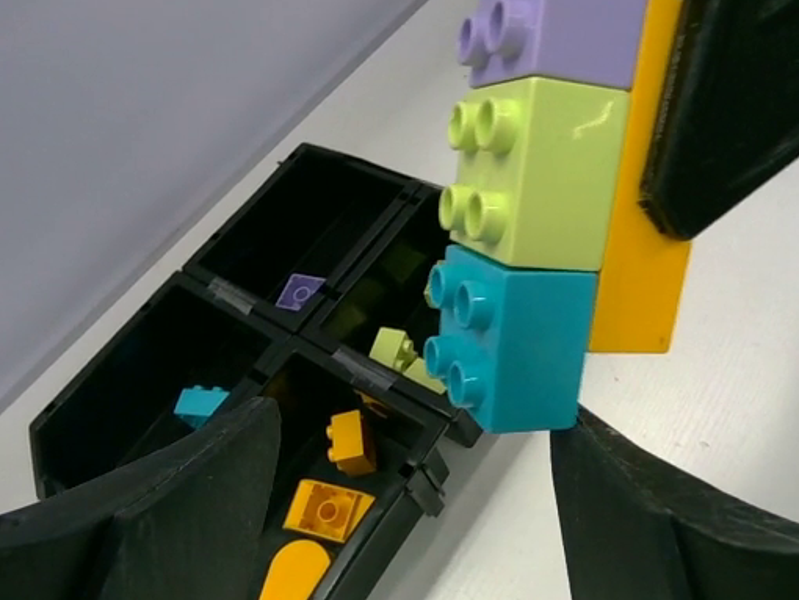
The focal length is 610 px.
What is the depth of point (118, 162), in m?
0.54
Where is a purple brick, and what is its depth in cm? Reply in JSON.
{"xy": [561, 19], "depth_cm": 9.5}
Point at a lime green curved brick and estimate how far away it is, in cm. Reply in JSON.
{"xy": [538, 141], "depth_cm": 10.0}
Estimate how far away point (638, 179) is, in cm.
10.6
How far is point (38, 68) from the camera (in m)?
0.46
